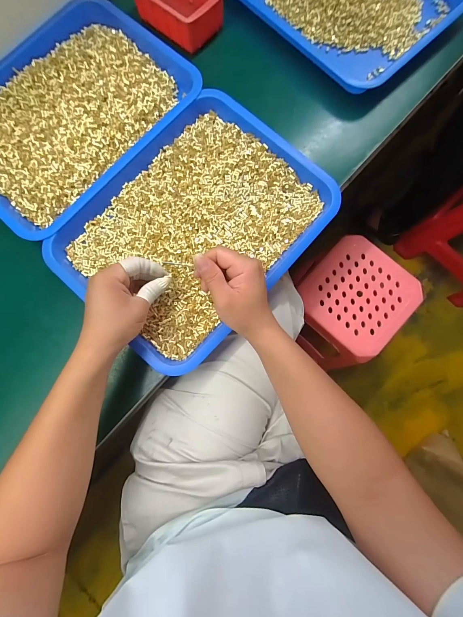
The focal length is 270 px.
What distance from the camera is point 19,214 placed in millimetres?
431

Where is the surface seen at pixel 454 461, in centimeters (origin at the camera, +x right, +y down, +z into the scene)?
(74.2, 51.1, 90.7)

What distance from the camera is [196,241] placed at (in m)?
0.419

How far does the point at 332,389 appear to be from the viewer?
1.090 feet

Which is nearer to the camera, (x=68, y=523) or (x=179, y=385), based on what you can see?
(x=68, y=523)

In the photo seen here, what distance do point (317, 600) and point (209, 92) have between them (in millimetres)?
626

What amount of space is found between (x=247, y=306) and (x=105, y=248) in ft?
0.852

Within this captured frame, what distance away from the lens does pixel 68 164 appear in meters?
0.427

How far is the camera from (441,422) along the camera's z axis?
106.6 centimetres

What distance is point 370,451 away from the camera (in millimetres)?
302

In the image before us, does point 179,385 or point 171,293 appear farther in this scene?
point 179,385

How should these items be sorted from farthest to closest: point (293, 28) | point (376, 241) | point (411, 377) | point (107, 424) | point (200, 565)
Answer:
point (376, 241) → point (411, 377) → point (293, 28) → point (107, 424) → point (200, 565)

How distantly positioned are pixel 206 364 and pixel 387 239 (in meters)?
1.125

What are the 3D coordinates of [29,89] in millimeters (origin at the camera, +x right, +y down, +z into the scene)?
(-334, -364, 452)

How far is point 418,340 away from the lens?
1150mm

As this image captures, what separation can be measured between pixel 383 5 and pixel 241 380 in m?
0.675

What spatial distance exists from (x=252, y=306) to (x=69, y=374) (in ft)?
0.700

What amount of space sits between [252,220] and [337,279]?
17.36 inches

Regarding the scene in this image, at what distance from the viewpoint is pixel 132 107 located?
0.438 meters

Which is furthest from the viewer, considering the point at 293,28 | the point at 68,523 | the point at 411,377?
the point at 411,377

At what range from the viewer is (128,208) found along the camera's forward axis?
43.5cm

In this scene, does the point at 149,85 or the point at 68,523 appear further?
the point at 149,85

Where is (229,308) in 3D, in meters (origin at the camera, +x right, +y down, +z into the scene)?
(-0.002, 0.000, 0.312)
